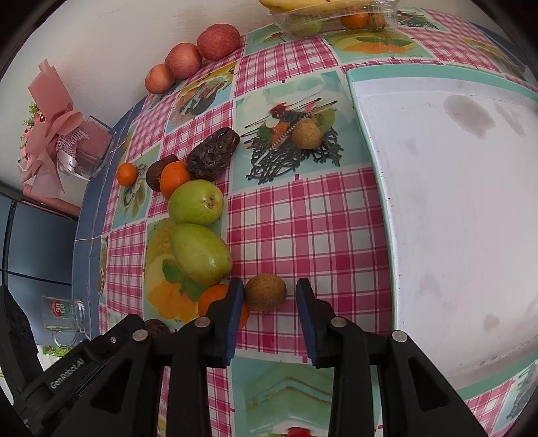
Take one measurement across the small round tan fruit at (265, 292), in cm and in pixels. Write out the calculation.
Real size ≈ 2.4 cm
Endpoints: (265, 273), (265, 311)
Size in pixels = 311 - 273 = 38 px
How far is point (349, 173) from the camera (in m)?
0.133
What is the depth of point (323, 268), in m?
0.127
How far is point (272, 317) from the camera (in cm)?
13.3
